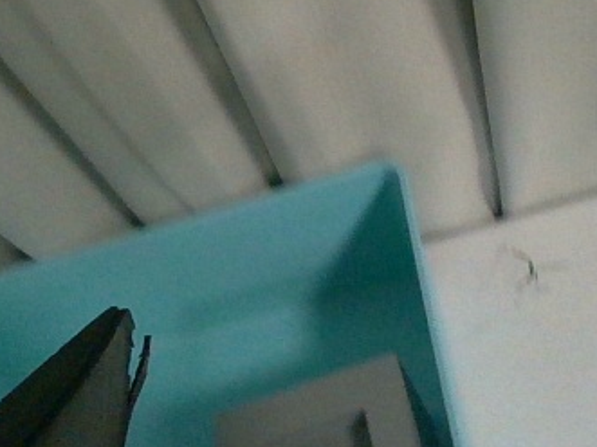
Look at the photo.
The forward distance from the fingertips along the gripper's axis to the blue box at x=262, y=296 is 260 mm.
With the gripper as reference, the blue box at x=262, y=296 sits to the left.
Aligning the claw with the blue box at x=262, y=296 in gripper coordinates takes 57 mm to the left and 226 mm down.
